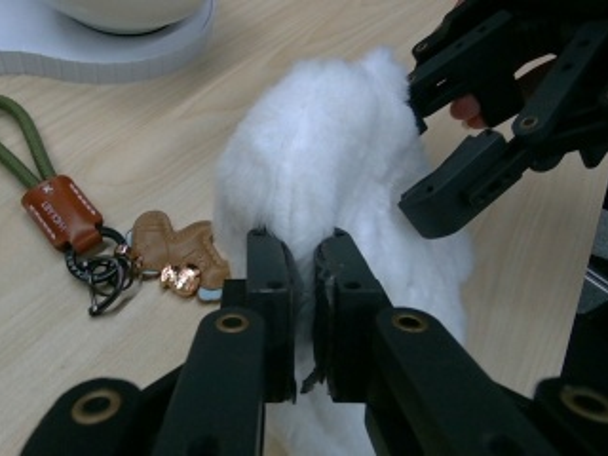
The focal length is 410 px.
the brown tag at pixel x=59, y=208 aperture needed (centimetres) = 2.5
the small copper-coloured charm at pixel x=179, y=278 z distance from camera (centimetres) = 19.6
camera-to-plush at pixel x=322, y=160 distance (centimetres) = 12.0
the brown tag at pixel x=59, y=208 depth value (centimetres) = 19.1
